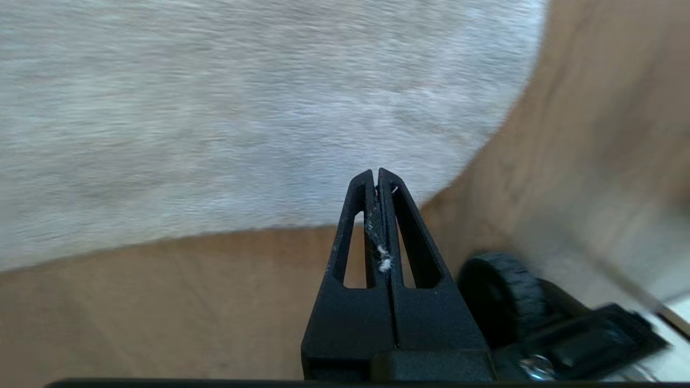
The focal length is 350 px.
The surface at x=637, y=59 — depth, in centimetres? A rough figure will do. About 47 cm
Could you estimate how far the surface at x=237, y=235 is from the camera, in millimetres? About 402 mm
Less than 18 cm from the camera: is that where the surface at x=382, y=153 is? No
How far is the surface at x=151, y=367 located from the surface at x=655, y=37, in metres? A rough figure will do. About 0.81 m
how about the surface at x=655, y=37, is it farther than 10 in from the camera Yes
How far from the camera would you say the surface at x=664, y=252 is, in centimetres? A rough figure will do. About 98 cm
